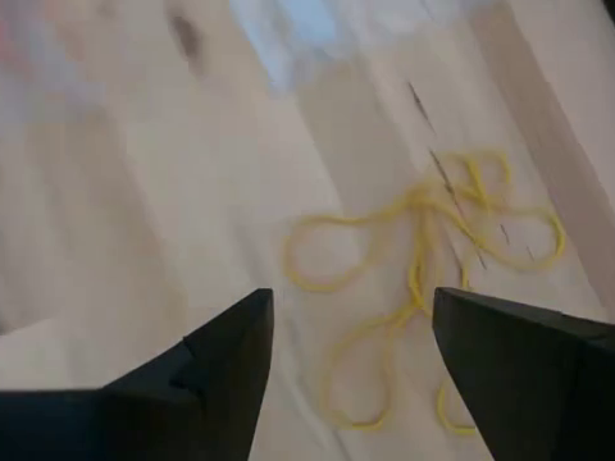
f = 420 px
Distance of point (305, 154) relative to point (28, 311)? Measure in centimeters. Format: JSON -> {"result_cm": 14.9}
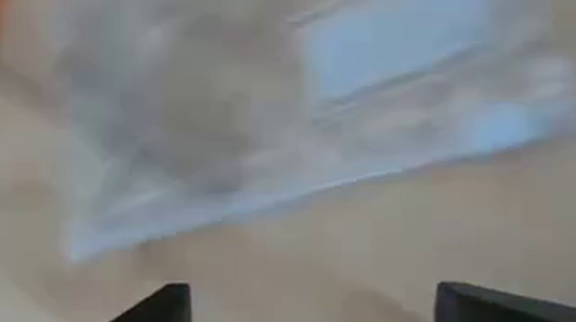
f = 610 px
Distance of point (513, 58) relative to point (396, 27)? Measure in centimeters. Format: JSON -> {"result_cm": 3.0}
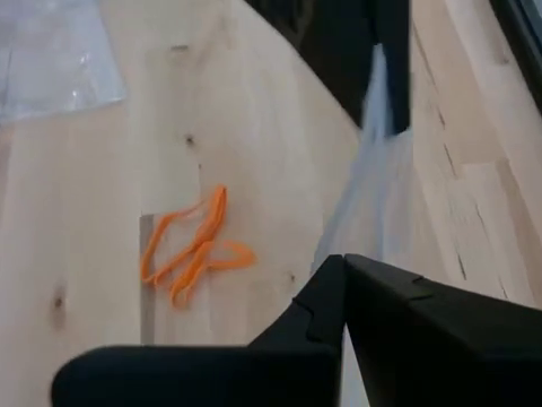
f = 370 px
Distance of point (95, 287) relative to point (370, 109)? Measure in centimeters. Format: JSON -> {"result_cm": 22.9}
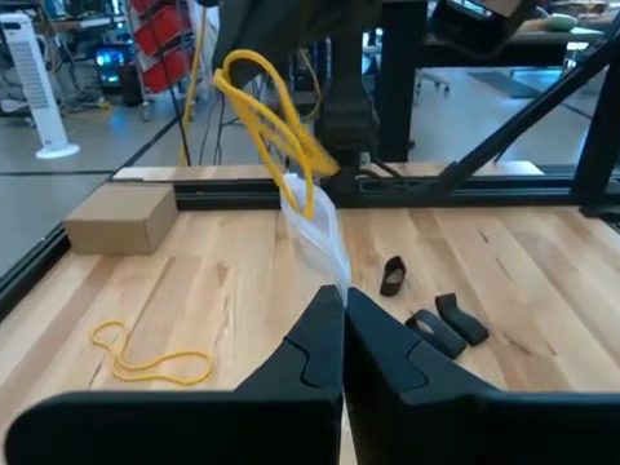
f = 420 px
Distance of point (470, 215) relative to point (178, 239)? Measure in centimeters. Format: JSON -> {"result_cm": 41.0}
